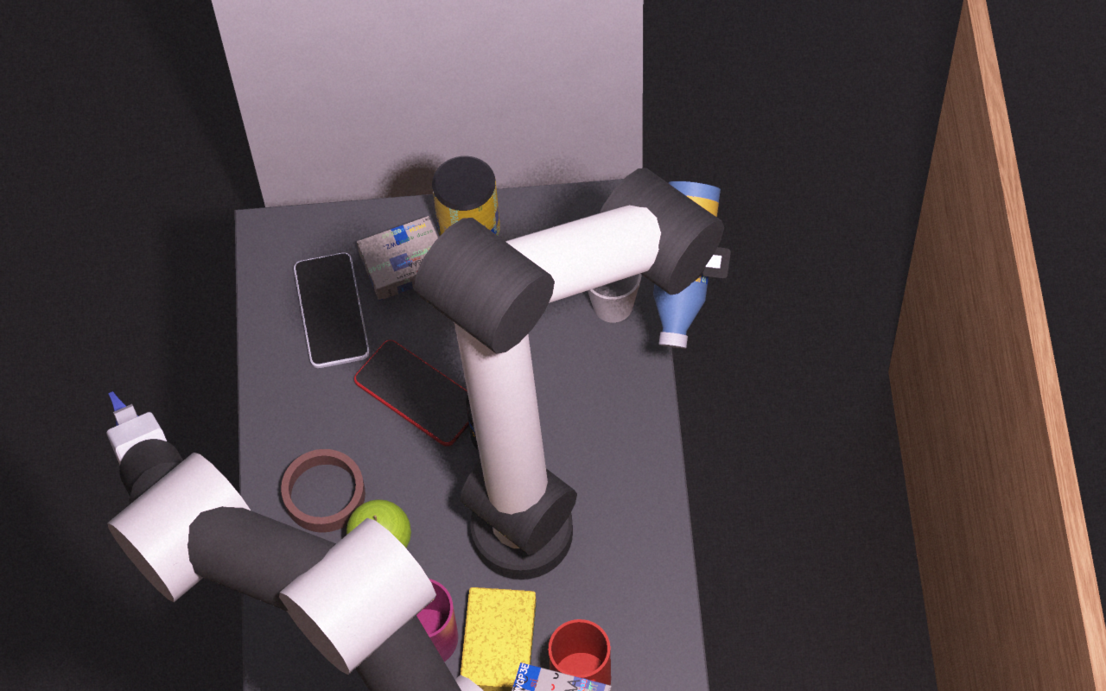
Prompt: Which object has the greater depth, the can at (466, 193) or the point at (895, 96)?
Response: the point at (895, 96)

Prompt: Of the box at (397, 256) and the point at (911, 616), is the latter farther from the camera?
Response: yes

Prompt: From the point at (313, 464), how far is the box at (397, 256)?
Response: 0.27 m

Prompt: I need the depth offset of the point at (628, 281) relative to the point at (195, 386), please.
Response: -0.67 m

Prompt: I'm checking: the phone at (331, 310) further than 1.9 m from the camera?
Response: yes

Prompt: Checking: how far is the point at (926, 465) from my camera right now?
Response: 3.24 m

